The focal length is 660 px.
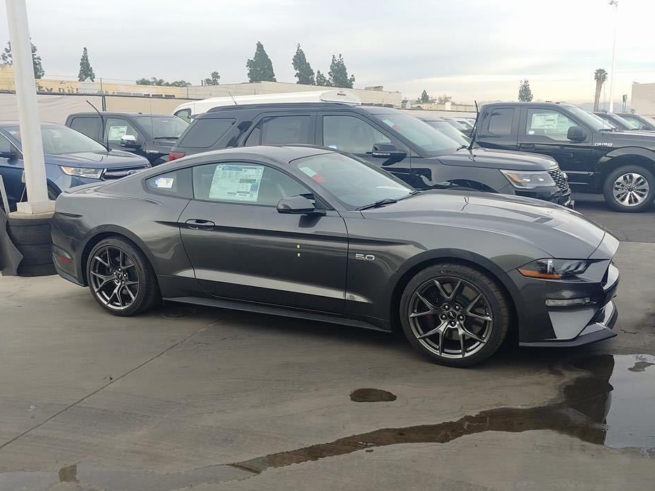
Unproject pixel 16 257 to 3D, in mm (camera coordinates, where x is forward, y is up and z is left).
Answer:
(7359, -137, 3470)

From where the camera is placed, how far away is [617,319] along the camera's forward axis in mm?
5437

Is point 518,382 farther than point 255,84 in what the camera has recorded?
No

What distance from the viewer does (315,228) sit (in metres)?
4.93

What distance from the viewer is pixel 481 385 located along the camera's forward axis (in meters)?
4.25

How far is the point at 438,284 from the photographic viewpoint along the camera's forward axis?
4.49 m

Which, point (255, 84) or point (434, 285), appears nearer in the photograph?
point (434, 285)

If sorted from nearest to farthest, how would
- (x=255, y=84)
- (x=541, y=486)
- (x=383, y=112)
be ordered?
(x=541, y=486) < (x=383, y=112) < (x=255, y=84)

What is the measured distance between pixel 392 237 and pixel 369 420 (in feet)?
4.59

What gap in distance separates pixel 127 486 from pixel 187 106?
16082mm

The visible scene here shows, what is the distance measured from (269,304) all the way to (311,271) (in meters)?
0.51

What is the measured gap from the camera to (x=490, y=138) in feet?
38.6

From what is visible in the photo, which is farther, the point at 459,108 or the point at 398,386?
the point at 459,108

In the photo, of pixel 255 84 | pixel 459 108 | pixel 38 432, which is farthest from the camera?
pixel 459 108

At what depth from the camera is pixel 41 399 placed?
4179 mm

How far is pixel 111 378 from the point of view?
450 centimetres

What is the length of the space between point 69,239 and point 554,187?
18.8 feet

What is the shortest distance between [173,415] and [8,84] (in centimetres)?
5138

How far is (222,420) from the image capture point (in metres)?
3.83

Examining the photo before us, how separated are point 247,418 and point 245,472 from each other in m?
0.59

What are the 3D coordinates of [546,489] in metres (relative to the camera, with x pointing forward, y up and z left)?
(3.06, -1.13, -1.02)

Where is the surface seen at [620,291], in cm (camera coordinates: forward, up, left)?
(632, -44, -281)

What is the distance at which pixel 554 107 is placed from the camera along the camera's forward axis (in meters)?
11.6
